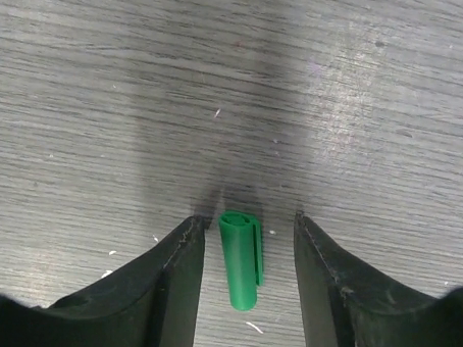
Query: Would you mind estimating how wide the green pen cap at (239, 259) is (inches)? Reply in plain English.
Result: The estimated width of the green pen cap at (239, 259) is 0.6in.
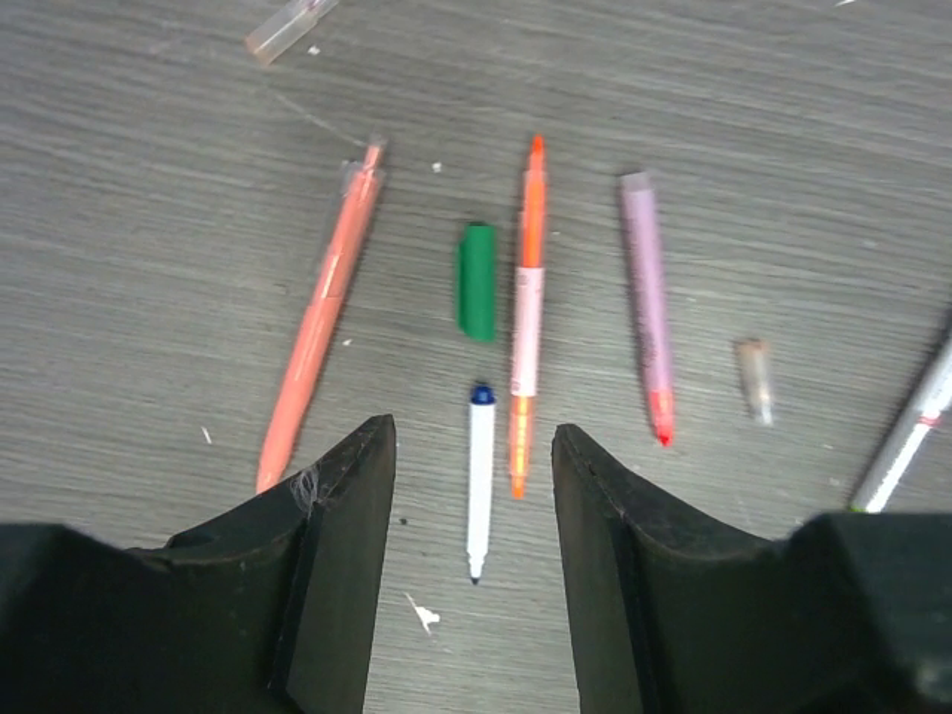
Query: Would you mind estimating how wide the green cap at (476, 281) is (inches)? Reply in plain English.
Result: The estimated width of the green cap at (476, 281) is 0.6in.
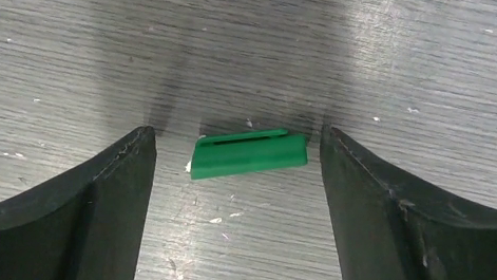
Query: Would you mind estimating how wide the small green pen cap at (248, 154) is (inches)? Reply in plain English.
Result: The estimated width of the small green pen cap at (248, 154) is 0.6in.
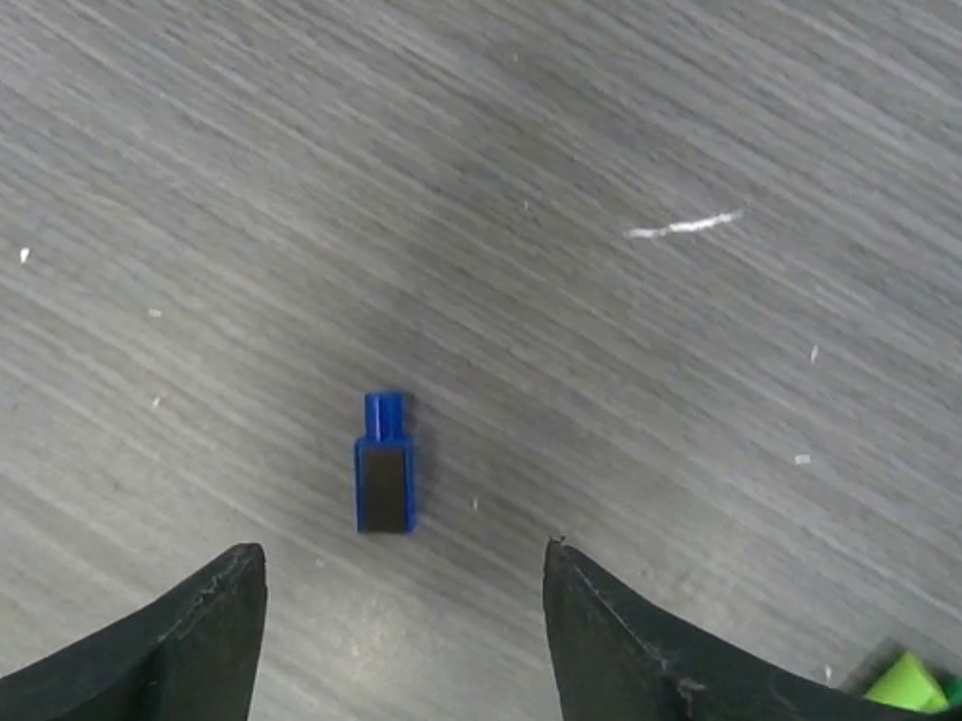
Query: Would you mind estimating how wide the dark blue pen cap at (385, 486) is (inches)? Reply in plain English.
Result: The estimated width of the dark blue pen cap at (385, 486) is 0.6in.
